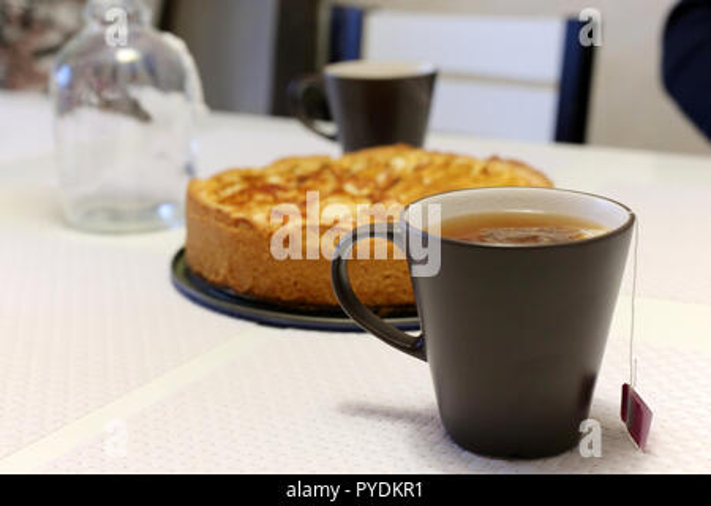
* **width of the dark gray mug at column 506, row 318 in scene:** 112 millimeters
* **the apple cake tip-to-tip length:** 228 millimeters
